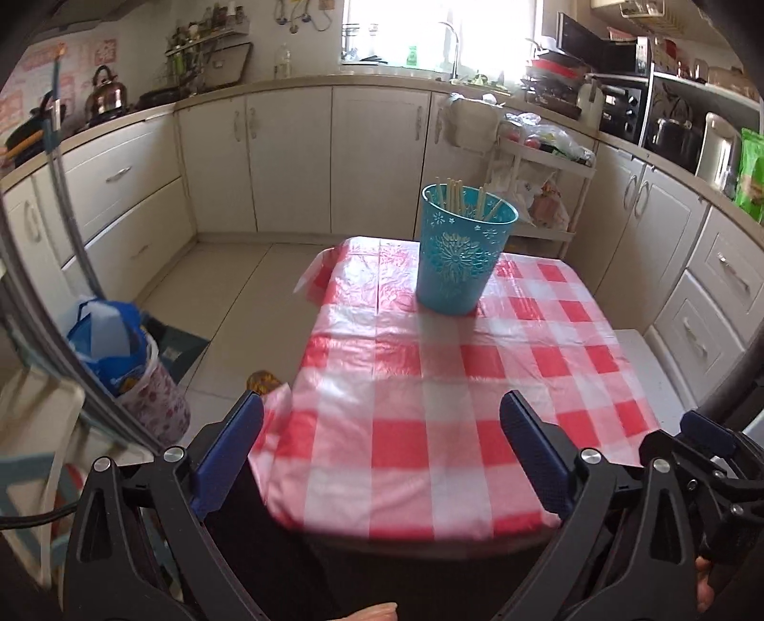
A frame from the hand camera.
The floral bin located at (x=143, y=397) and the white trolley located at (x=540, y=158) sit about 126.5 centimetres from each other.
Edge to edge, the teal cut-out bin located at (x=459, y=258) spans 10.8 centimetres.
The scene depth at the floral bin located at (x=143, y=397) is 47.4 centimetres.
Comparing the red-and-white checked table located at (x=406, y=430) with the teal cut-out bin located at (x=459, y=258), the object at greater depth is the teal cut-out bin.
